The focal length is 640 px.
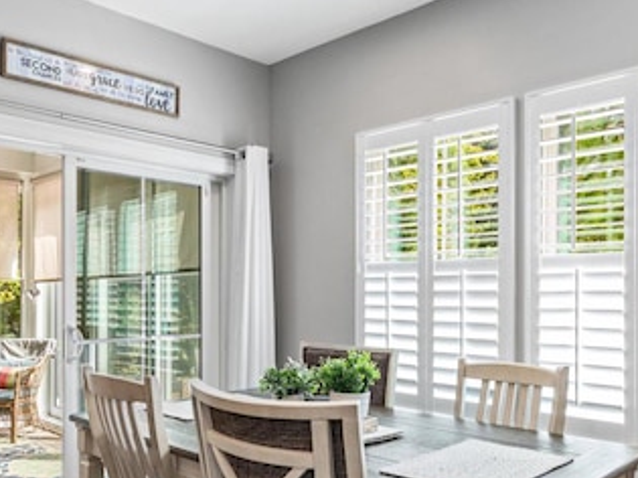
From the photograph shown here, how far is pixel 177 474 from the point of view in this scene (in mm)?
1968

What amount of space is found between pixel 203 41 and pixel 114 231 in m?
1.26

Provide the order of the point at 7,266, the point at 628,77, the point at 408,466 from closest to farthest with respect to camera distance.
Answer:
the point at 408,466
the point at 628,77
the point at 7,266

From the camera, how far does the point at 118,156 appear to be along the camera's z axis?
11.4 feet

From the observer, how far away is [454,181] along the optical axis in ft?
10.5

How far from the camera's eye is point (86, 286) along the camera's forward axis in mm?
3379

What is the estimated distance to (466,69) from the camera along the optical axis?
3200 millimetres

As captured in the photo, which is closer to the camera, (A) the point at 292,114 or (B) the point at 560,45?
(B) the point at 560,45

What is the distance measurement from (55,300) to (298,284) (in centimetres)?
141

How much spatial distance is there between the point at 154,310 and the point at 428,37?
84.3 inches

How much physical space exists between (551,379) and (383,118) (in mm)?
1776

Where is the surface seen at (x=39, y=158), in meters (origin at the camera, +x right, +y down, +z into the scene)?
(-2.19, -0.62, 5.05)

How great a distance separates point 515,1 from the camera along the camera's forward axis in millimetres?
3039

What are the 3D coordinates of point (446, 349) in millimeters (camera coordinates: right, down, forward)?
(635, 555, 3167)

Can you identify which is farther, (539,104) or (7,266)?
(7,266)

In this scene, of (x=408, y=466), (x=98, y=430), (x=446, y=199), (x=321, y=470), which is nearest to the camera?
(x=321, y=470)

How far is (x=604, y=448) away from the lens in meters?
1.98

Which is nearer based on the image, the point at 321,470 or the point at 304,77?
the point at 321,470

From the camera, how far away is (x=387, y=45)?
3.57 meters

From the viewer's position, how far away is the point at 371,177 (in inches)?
142

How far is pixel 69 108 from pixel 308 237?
4.98 feet

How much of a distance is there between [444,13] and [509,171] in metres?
0.93

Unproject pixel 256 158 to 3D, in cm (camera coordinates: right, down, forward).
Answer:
(-39, -48, 396)
